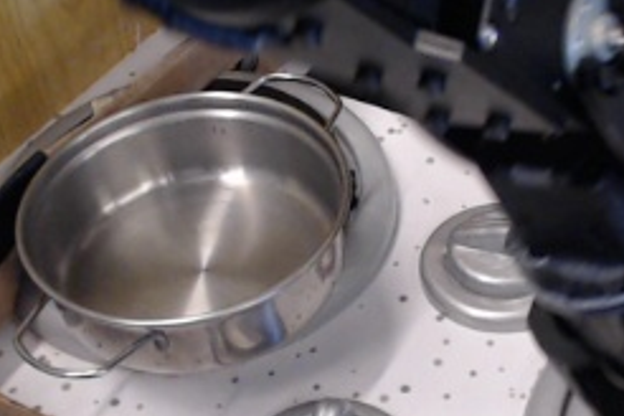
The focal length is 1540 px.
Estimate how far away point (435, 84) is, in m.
0.24
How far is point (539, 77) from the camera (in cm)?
23.9
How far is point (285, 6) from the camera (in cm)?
19.4
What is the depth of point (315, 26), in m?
0.22
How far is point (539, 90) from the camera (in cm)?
24.0
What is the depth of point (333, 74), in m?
0.25
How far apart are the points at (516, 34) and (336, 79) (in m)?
0.04
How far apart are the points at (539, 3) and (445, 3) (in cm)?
1.8
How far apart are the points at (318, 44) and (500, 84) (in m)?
0.03
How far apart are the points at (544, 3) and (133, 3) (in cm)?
6.2
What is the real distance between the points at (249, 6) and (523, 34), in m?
0.05
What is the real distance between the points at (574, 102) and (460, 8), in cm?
3.0
